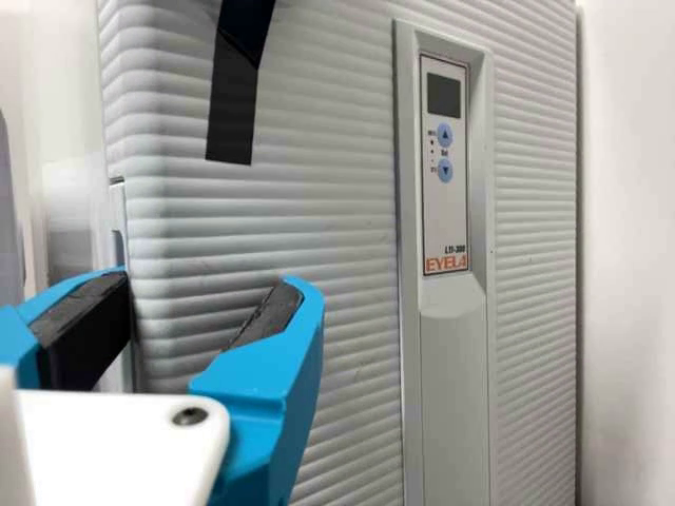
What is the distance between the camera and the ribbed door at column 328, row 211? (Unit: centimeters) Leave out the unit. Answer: 15.9
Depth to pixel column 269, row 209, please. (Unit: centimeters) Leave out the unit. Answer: 14.0
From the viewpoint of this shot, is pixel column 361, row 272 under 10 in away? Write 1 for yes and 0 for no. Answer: 1
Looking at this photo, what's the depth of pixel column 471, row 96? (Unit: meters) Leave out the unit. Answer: 0.200
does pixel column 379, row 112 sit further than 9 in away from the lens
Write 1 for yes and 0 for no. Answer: 0
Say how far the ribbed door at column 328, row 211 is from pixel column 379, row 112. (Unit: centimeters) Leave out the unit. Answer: 4.3
